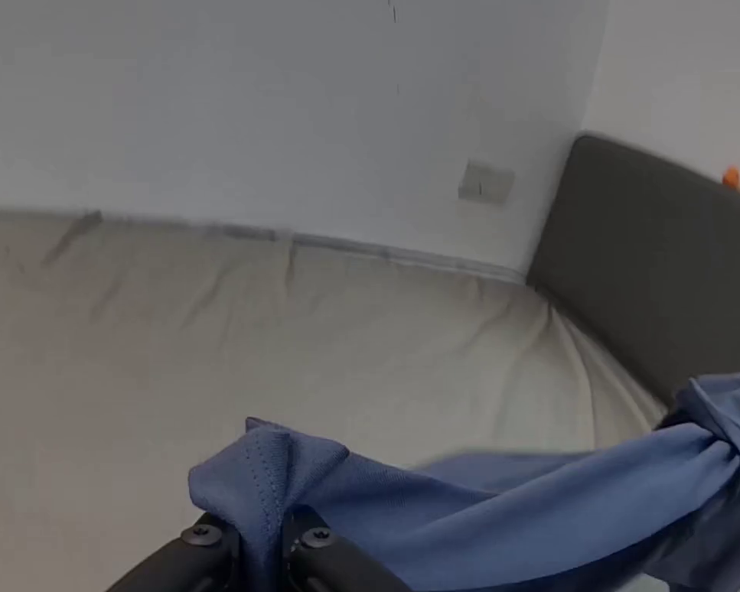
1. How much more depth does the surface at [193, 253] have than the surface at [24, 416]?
503 millimetres
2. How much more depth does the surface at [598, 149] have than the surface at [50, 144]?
295 millimetres
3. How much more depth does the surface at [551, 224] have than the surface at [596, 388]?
428 millimetres
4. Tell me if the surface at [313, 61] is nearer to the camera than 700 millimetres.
No
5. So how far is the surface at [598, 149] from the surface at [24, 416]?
1394 millimetres
